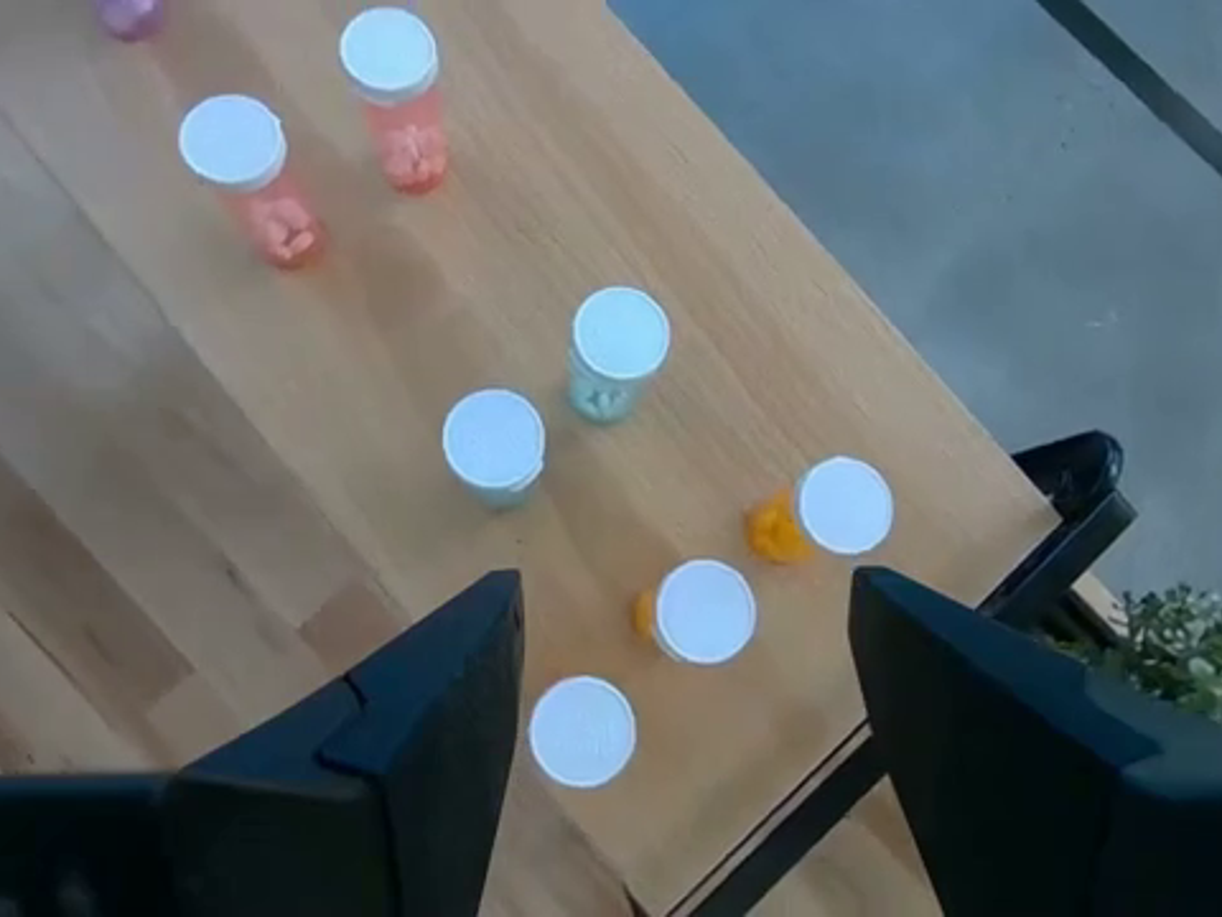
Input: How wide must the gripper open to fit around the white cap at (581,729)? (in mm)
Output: 26
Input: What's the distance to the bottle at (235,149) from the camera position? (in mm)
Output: 219
